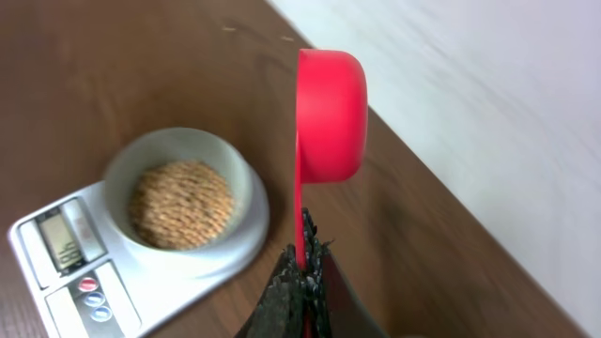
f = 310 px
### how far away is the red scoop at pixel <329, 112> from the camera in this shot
about 9.9cm

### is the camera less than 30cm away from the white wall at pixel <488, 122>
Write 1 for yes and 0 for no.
0

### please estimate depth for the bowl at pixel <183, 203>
about 28.2cm

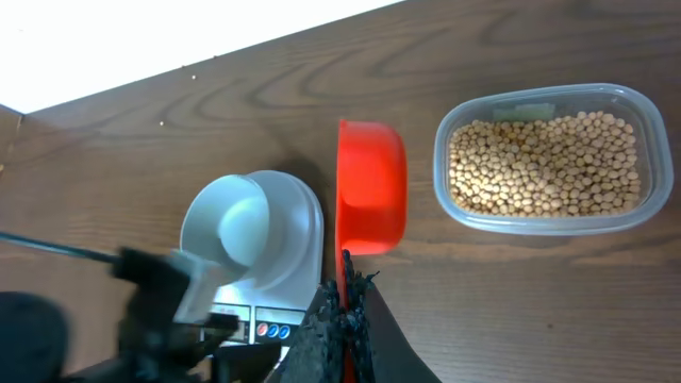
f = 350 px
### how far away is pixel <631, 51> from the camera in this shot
about 33.1cm

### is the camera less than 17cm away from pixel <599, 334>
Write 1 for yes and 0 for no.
0

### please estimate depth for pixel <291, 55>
about 52.3cm

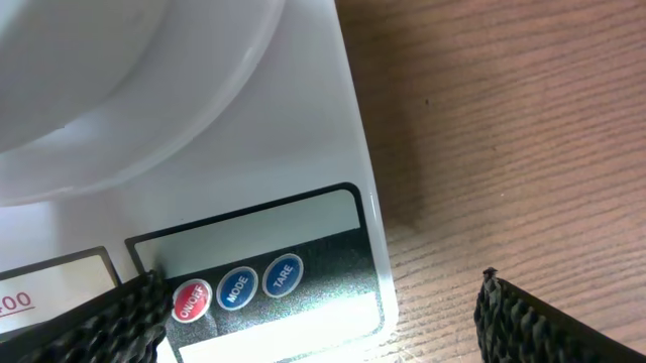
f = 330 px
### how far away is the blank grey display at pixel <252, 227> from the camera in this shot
about 9.6cm

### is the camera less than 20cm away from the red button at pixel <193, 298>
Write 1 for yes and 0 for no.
1

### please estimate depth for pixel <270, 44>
about 8.8cm

